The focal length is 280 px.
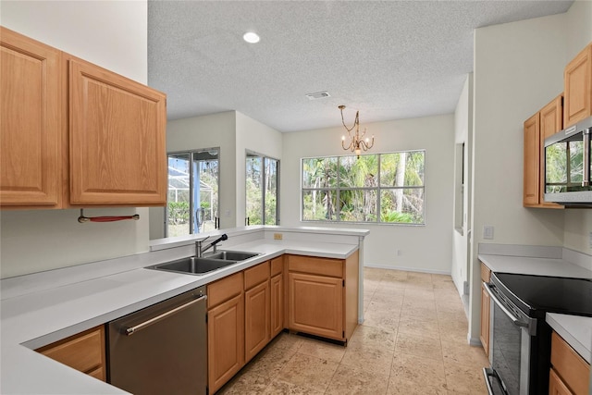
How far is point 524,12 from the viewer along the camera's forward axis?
7.67 feet

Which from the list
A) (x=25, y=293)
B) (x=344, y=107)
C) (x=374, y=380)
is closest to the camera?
(x=25, y=293)

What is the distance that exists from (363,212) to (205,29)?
447 cm

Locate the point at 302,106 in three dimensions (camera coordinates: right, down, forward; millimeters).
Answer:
(117, -1535, 4723)

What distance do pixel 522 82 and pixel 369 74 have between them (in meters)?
1.56

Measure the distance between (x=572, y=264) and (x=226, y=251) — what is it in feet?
9.40

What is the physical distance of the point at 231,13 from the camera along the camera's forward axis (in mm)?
2355

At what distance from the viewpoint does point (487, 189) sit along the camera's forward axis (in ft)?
8.38

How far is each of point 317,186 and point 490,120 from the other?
161 inches

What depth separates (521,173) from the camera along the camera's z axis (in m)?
2.46

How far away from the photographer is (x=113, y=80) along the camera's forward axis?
1588 millimetres

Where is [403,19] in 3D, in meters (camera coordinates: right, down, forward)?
(0.94, -1.55, 2.43)

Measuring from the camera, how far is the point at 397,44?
9.24 ft

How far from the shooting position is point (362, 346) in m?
2.67

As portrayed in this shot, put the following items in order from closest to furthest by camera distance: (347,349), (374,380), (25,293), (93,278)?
1. (25,293)
2. (93,278)
3. (374,380)
4. (347,349)

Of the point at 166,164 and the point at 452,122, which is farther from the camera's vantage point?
the point at 452,122

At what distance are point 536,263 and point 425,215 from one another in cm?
314

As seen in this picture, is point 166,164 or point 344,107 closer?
point 166,164

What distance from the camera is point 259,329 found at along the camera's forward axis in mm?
2402

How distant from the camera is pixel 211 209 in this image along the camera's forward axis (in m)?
5.39

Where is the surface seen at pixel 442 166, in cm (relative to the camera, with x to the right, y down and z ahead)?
(272, -57, 517)

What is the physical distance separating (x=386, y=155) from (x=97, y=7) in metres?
5.03

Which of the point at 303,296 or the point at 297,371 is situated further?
the point at 303,296
